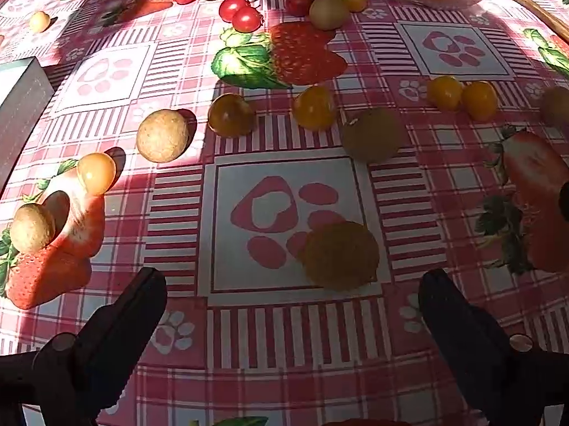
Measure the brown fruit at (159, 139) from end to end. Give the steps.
Physical span: about 2.6 cm
Edge pixels: (143, 156), (183, 116)
Apparent span = sqrt((183 - 143)^2 + (156 - 116)^2) = 57 px
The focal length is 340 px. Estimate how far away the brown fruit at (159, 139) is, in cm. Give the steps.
Distance from the camera = focal length * physical span / apparent span = 340 * 2.6 / 57 = 15.5 cm
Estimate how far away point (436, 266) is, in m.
0.126
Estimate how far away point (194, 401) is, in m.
0.100
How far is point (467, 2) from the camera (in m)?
0.225
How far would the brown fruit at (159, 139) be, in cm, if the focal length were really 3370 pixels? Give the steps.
Distance from the camera = focal length * physical span / apparent span = 3370 * 2.6 / 57 = 153.7 cm
